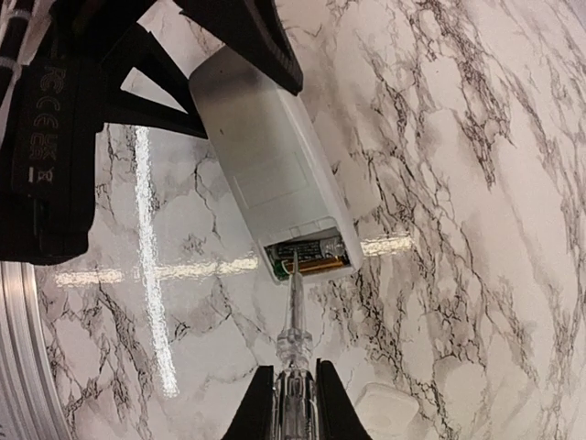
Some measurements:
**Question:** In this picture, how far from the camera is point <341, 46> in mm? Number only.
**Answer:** 232

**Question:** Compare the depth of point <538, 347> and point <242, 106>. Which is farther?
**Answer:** point <538, 347>

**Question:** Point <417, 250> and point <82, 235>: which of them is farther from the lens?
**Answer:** point <417, 250>

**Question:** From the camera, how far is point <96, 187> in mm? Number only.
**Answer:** 211

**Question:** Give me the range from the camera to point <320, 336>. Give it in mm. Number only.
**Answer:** 206

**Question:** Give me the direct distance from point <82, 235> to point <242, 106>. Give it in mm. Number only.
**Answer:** 103

